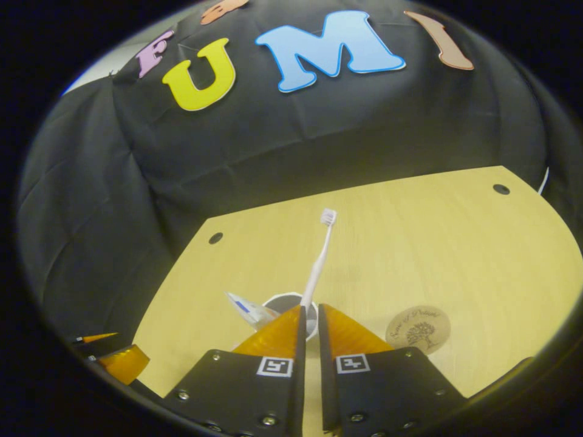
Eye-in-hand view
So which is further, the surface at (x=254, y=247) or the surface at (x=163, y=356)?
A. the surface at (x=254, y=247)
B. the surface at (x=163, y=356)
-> A. the surface at (x=254, y=247)
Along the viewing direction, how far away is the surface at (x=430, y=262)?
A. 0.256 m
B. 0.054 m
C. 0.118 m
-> A. 0.256 m
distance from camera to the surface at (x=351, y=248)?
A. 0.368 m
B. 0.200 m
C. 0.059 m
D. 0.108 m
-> A. 0.368 m
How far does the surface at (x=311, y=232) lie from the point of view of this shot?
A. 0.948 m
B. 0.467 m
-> B. 0.467 m
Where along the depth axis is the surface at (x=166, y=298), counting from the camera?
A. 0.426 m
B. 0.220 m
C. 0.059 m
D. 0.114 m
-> A. 0.426 m
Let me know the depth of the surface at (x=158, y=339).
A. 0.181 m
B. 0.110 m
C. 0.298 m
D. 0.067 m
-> C. 0.298 m
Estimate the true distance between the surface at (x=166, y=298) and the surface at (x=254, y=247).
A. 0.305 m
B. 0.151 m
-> A. 0.305 m
